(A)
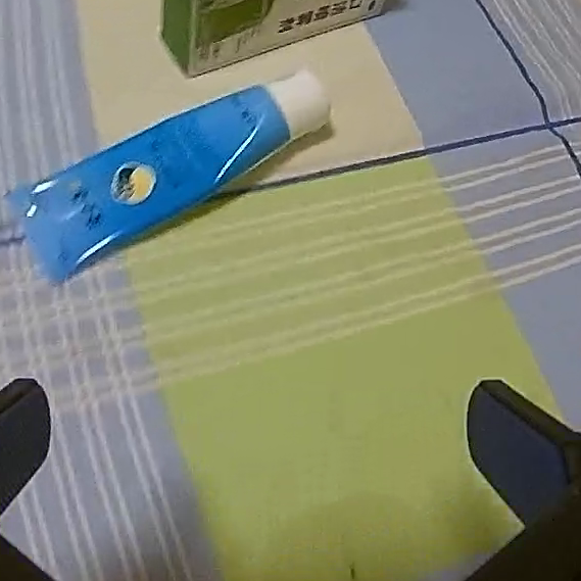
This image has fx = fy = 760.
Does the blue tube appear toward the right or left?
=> left
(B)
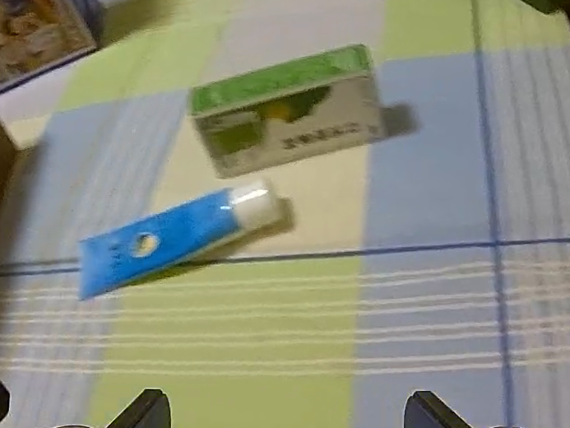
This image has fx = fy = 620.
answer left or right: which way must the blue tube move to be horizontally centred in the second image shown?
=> right
